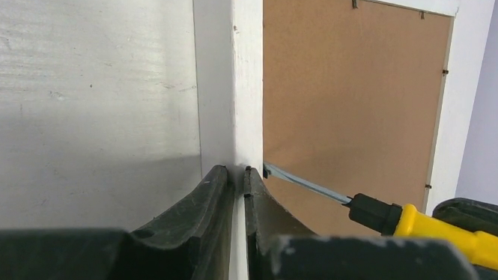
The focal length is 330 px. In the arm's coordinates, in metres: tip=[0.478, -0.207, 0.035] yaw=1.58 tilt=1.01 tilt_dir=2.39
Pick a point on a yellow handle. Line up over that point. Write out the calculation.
Yellow handle: at (491, 252)
Where the gripper would land: (208, 164)
Error right in the image ≈ 0.033 m
Error up in the image ≈ -0.016 m
Image right, in the arm's axes = (cos(yaw), sin(yaw)) = (cos(1.58), sin(1.58)) = (-0.009, 1.000)
Image up, in the arm's axes = (-sin(yaw), cos(yaw)) = (-1.000, -0.009)
Move = error right × image right + error up × image up = 0.033 × (-0.009, 1.000) + (-0.016) × (-1.000, -0.009) = (0.016, 0.033) m
Goal = tip + move = (0.478, -0.207) + (0.016, 0.033) = (0.494, -0.174) m
Length of the move = √(0.016² + 0.033²) = 0.037 m
Lined up before the move (within 0.02 m)? 0.037 ≥ 0.02, so no
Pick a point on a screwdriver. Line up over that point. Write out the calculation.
Screwdriver: at (396, 220)
Where the gripper would land: (208, 164)
Error right in the image ≈ 0.033 m
Error up in the image ≈ -0.015 m
Image right, in the arm's axes = (cos(yaw), sin(yaw)) = (cos(1.58), sin(1.58)) = (-0.009, 1.000)
Image up, in the arm's axes = (-sin(yaw), cos(yaw)) = (-1.000, -0.009)
Move = error right × image right + error up × image up = 0.033 × (-0.009, 1.000) + (-0.015) × (-1.000, -0.009) = (0.015, 0.033) m
Goal = tip + move = (0.478, -0.207) + (0.015, 0.033) = (0.493, -0.174) m
Length of the move = √(0.015² + 0.033²) = 0.036 m
Lined up before the move (within 0.02 m)? 0.036 ≥ 0.02, so no
